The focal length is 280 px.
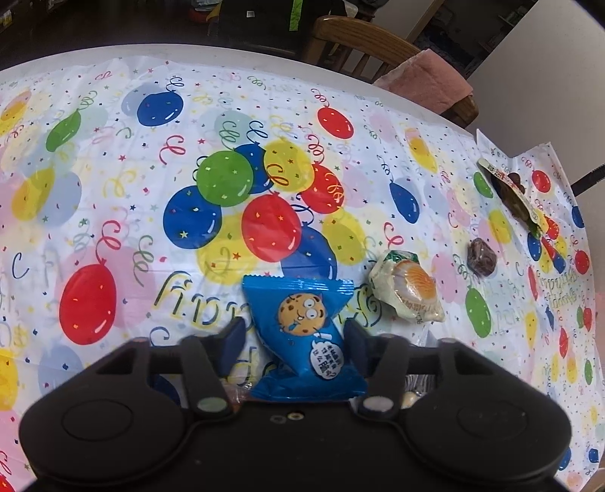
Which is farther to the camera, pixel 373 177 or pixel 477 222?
pixel 477 222

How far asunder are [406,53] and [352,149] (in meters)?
0.48

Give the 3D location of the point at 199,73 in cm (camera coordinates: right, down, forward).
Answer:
(-10.4, -19.6, 24.1)

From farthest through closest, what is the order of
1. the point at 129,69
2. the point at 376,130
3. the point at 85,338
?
1. the point at 376,130
2. the point at 129,69
3. the point at 85,338

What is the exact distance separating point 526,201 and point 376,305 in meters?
0.36

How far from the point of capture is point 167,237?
17.1 cm

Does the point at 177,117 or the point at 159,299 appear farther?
the point at 177,117

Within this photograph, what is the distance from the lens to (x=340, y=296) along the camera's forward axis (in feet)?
0.54

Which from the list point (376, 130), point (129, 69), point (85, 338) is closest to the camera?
point (85, 338)

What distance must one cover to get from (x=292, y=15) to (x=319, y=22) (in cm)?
109.2

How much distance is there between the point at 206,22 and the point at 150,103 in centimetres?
212.9

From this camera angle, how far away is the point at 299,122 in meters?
0.26

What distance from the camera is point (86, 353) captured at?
12.5cm

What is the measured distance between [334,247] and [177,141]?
0.500ft

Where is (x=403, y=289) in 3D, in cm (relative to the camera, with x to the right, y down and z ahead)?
(7.3, 2.2, 18.3)

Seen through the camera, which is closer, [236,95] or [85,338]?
[85,338]

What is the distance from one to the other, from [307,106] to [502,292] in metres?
0.30

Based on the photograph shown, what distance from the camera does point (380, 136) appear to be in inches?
11.49

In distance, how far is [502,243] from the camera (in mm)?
291

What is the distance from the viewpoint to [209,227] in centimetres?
18.4

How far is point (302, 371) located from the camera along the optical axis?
0.13 metres

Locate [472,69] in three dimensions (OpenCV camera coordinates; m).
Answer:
(1.747, -1.875, 1.931)

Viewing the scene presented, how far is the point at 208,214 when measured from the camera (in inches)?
7.36
